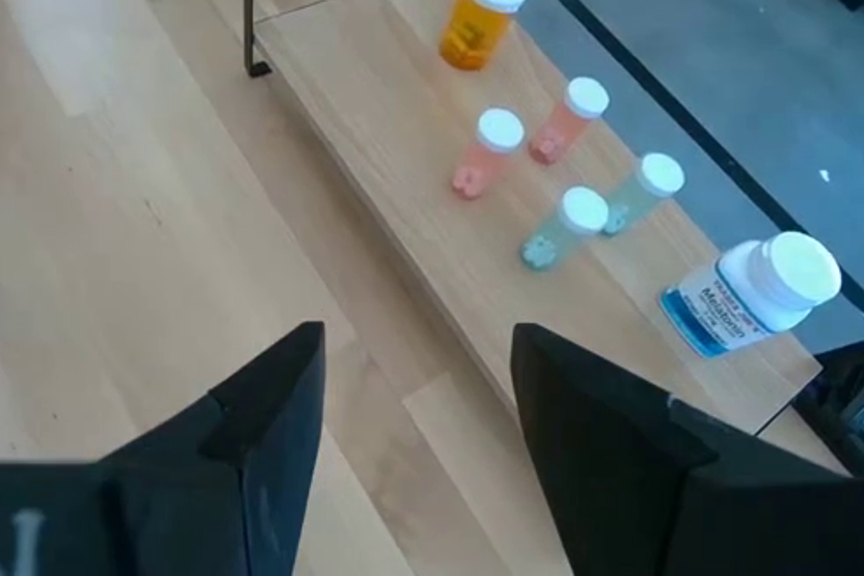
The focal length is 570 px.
**Question:** Which side of the frame should the arm head for if it wants to touch the white bottle seen at (763,287): left or right?
**Answer:** right

**Question:** After rotating this photo by 360 degrees, is the orange bottle seen at (480,14) to the right or left of the white bottle seen at (763,287)?
**Answer:** left

